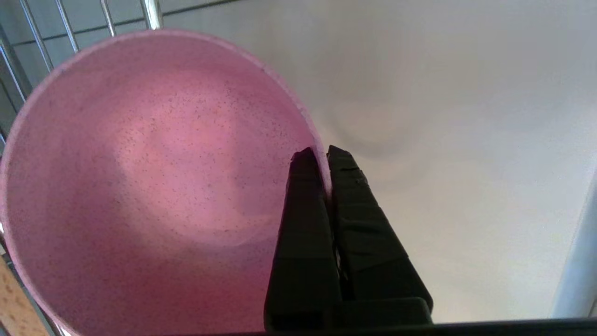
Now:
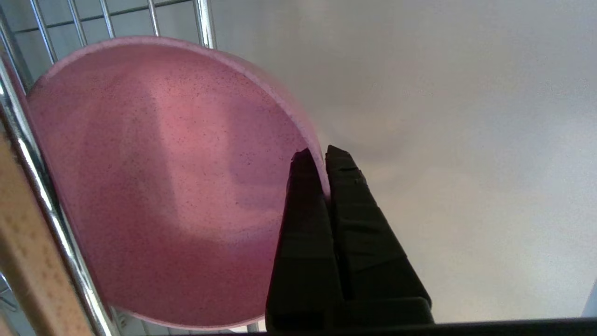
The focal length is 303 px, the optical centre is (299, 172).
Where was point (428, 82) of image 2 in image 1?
[395, 94]
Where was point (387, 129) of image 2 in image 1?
[361, 139]
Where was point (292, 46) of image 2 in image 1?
[269, 60]
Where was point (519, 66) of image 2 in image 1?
[477, 79]
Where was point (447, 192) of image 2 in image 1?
[420, 197]
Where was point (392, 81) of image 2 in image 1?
[362, 94]
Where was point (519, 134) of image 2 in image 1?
[482, 143]
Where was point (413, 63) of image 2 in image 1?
[380, 76]
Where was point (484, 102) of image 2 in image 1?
[447, 114]
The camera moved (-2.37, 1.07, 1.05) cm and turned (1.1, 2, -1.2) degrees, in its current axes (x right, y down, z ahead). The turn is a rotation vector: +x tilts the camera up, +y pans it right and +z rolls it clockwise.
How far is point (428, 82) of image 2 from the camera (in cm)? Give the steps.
In image 1: (395, 94)
Lens distortion: small
Corrected for the turn = (395, 94) rotated by (-1.1, -2, 1.2) degrees = (385, 103)
Disparity in x = 385 - 428 = -43 px
Pixels from centre = 385 - 299 = 86 px
Depth = (focal length * move right - pixels from centre * move ahead) / disparity = (303 * (-2.37) - 86 * 1.05) / (-43) = (-718.11 - 90.3) / (-43) = -808.41 / (-43) = 18.8 cm
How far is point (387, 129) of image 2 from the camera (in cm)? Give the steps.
In image 1: (361, 139)
Lens distortion: small
Corrected for the turn = (361, 139) rotated by (-1.1, -2, 1.2) degrees = (351, 146)
Disparity in x = 351 - 387 = -36 px
Pixels from centre = 351 - 299 = 52 px
Depth = (focal length * move right - pixels from centre * move ahead) / disparity = (303 * (-2.37) - 52 * 1.05) / (-36) = (-718.11 - 54.6) / (-36) = -772.71 / (-36) = 21.5 cm
